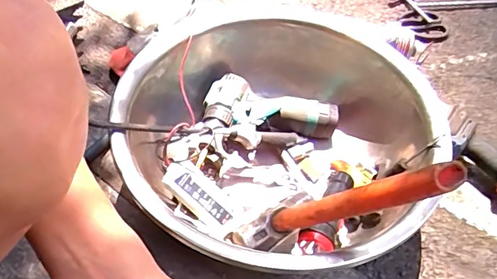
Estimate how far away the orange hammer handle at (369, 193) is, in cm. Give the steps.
Edge pixels: (271, 224), (466, 171)
Actual span: about 20.5 cm
Span in pixels = sqrt((466 - 271)^2 + (224 - 171)^2) = 202 px
Focal length: about 450 px
Depth = focal length * actual span / span in pixels = 450 * 20.5 / 202 = 45.7 cm
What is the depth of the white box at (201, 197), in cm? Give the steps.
Edge pixels: (168, 166), (228, 221)
Actual span: about 10.8 cm
Span in pixels = sqrt((228 - 168)^2 + (221 - 166)^2) = 81 px
Depth = focal length * actual span / span in pixels = 450 * 10.8 / 81 = 60.0 cm
